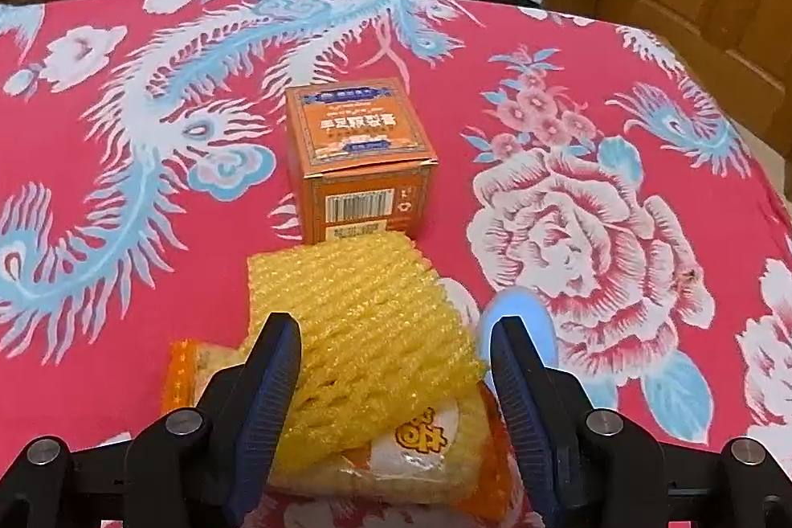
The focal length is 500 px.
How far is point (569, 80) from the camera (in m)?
0.284
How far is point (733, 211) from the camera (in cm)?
22.7
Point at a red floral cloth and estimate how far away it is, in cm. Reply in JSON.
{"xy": [70, 205], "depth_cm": 18.2}
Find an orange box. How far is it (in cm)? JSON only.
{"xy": [360, 158], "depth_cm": 15.6}
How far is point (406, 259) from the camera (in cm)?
15.8
